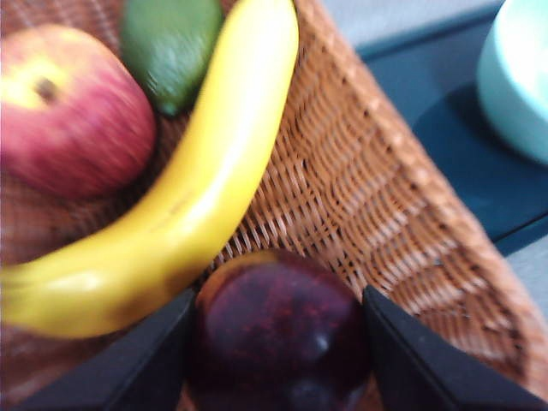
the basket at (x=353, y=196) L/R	right
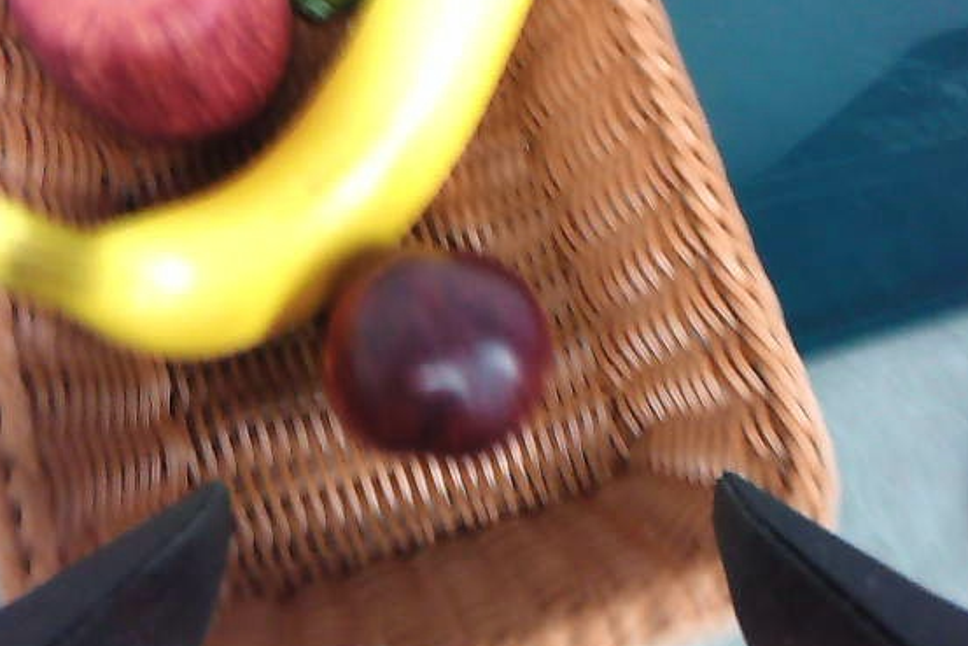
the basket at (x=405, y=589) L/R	left
